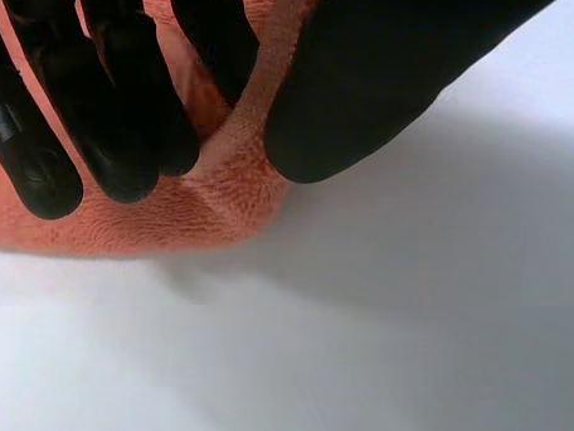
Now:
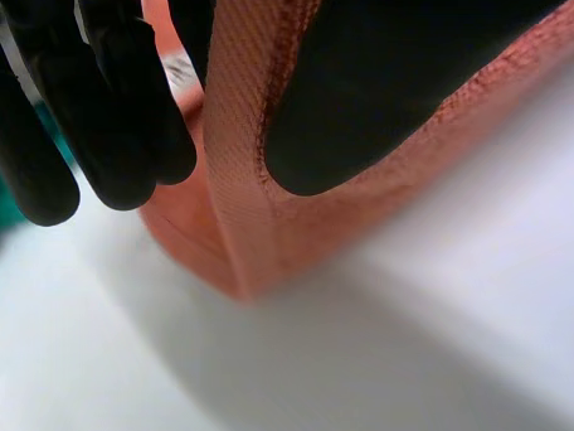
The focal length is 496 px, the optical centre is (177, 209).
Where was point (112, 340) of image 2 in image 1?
out of view
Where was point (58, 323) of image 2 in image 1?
out of view
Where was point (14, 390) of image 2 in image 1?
out of view
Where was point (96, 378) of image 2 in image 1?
out of view
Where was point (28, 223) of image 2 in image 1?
out of view
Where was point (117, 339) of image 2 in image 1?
out of view
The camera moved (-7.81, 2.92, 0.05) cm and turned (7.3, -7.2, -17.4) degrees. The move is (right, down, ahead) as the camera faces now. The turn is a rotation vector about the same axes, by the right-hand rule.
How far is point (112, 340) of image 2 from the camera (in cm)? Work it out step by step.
Match in image 1: out of view, so can't triangulate
Depth ≈ 23.5 cm
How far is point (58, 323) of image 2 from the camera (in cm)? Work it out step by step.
Match in image 1: out of view, so can't triangulate
Depth ≈ 26.2 cm
